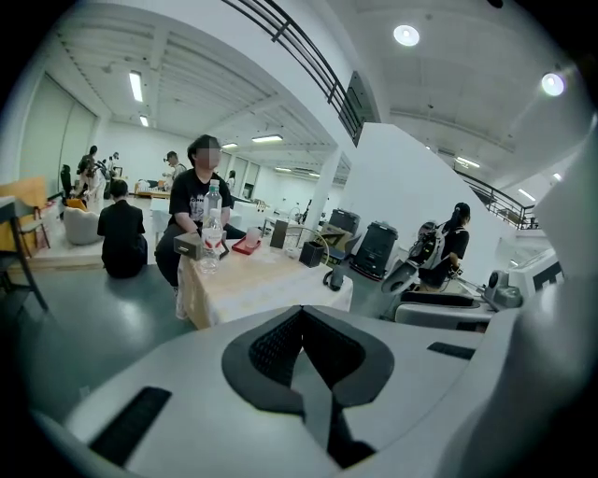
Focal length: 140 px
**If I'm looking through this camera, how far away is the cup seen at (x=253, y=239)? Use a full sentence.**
The range from the camera to the cup seen at (x=253, y=239) is 0.73m.

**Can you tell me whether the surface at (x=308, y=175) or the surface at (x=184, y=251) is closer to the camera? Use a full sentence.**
Checking the surface at (x=308, y=175) against the surface at (x=184, y=251), the one with less depth is the surface at (x=184, y=251).

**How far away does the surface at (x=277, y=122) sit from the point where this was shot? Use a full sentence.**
The camera sees the surface at (x=277, y=122) at a depth of 2.63m.

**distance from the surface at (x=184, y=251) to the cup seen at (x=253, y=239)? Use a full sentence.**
The direct distance between the surface at (x=184, y=251) and the cup seen at (x=253, y=239) works out to 0.34m.

